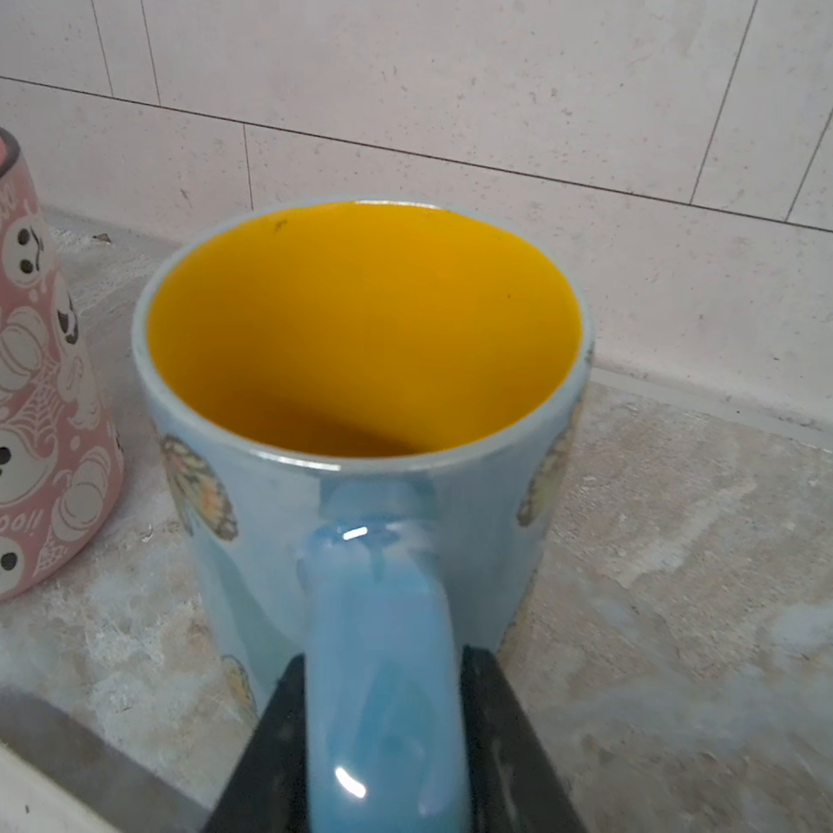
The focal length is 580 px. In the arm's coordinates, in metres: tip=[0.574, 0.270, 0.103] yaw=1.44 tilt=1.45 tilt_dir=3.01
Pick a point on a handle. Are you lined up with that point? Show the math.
Handle: at (381, 657)
Spot straight below the gripper: (382, 688)
Gap right in the picture ≈ -0.001 m
Gap up in the picture ≈ -0.011 m (measured parallel to the ground, though from here the point appears above the landing spot)
Picture right, in the arm's axes = (cos(yaw), sin(yaw)) = (cos(1.44), sin(1.44)) = (0.130, 0.991)
Picture up, in the arm's axes = (-sin(yaw), cos(yaw)) = (-0.991, 0.130)
Move = gap right × picture right + gap up × picture up = -0.001 × (0.130, 0.991) + (-0.011) × (-0.991, 0.130) = (0.011, -0.002) m
Goal = tip + move = (0.574, 0.270) + (0.011, -0.002) = (0.585, 0.268) m
Distance to move = √(0.011² + (-0.002)²) = 0.011 m
Lined up (within 0.02 m)? 0.011 < 0.02, so yes
